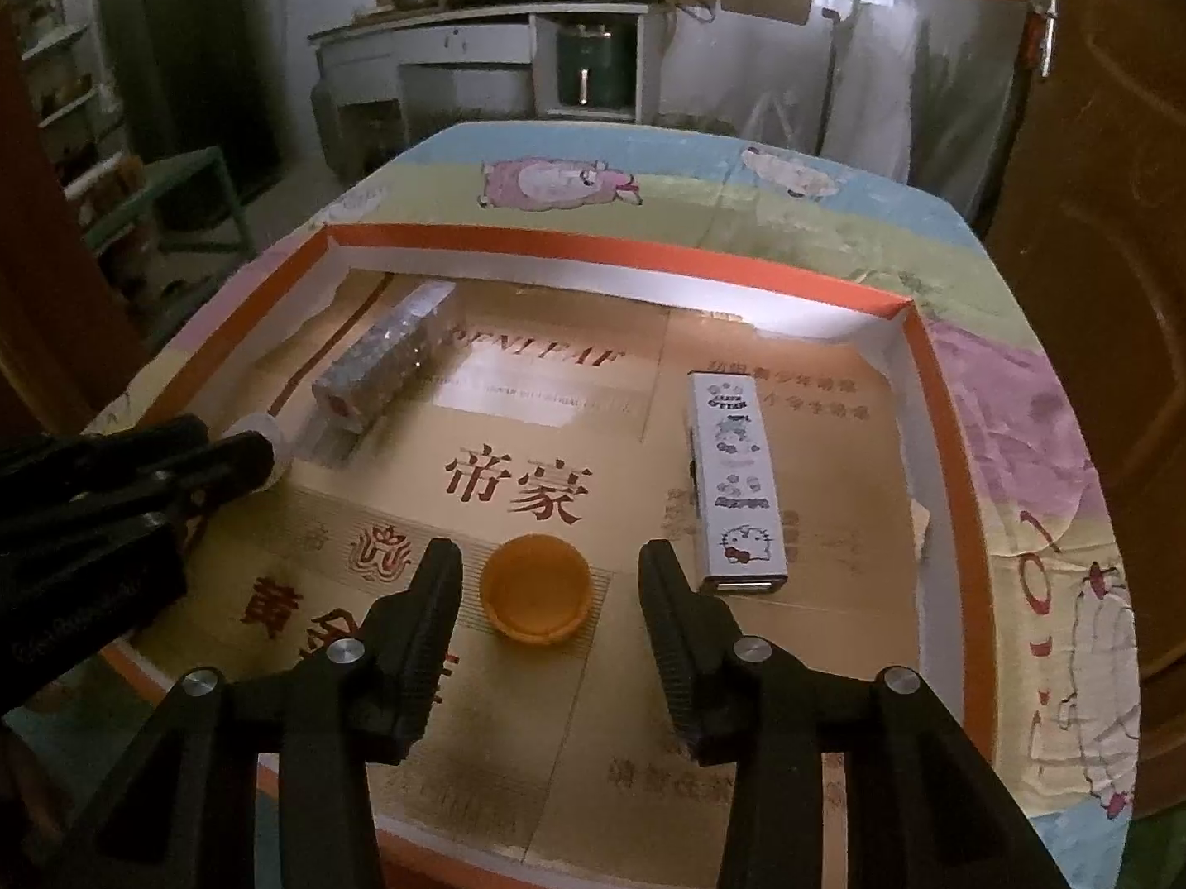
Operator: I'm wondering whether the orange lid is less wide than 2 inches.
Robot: yes
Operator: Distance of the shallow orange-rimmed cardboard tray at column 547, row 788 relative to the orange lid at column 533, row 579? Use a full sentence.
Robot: Going straight from the orange lid at column 533, row 579 to the shallow orange-rimmed cardboard tray at column 547, row 788 covers 2.3 inches.
